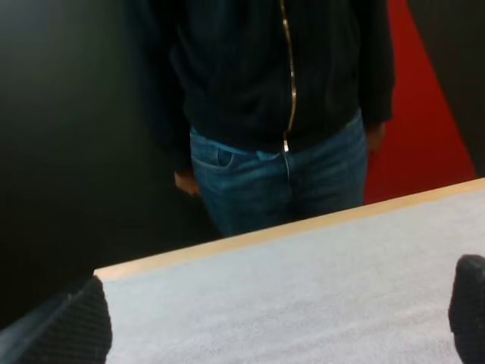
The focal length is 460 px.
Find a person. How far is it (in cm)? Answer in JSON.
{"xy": [280, 114], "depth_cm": 81.0}
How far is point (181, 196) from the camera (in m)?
1.21
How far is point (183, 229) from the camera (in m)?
1.26
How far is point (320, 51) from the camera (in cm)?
77.5
